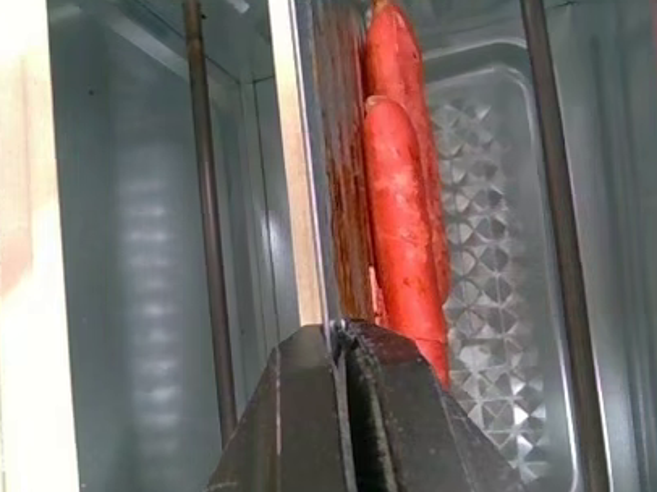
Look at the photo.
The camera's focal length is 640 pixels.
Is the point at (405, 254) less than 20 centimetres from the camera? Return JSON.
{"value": true}
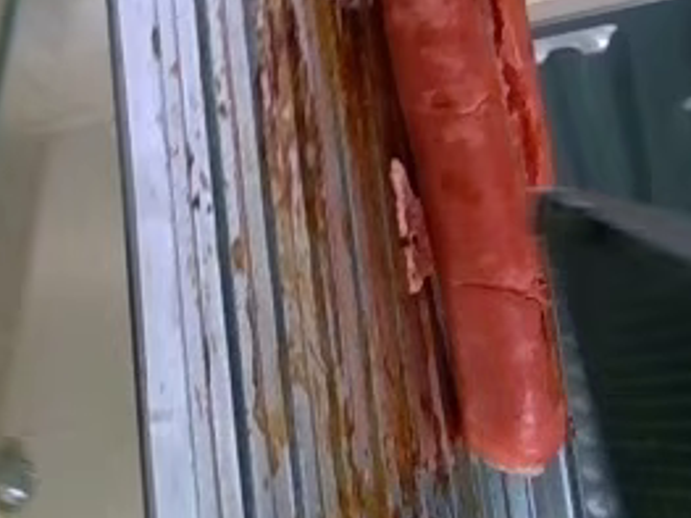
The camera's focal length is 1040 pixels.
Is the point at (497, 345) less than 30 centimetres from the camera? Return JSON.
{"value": true}
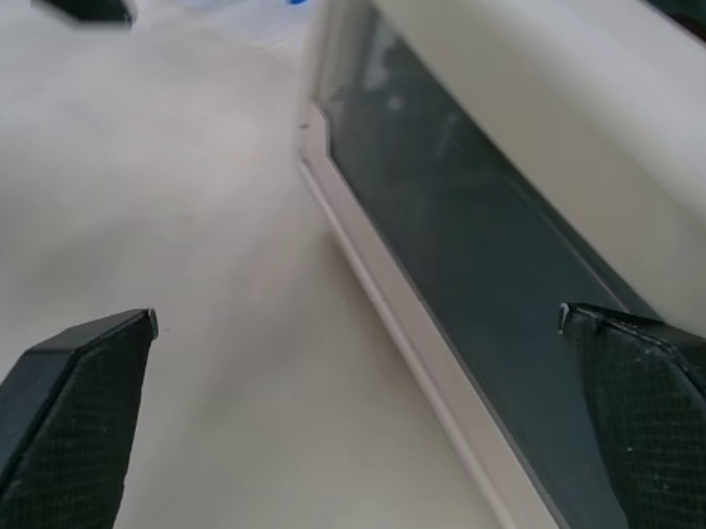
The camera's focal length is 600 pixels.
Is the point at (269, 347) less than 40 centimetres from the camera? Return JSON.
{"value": true}
